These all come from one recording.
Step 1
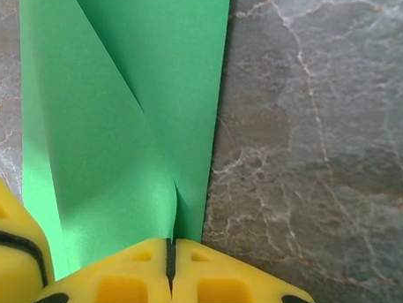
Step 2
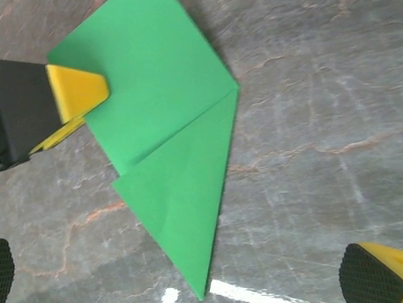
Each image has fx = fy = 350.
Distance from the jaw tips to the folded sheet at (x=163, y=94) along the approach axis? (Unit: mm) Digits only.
136
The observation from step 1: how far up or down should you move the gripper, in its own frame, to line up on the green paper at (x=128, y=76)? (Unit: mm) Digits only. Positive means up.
+44
